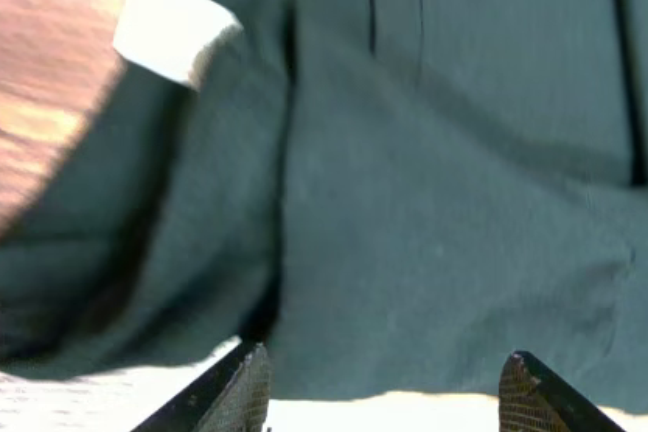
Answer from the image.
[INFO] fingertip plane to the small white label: 10 cm
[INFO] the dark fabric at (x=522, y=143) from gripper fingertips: 16 cm
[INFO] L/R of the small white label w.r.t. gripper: left
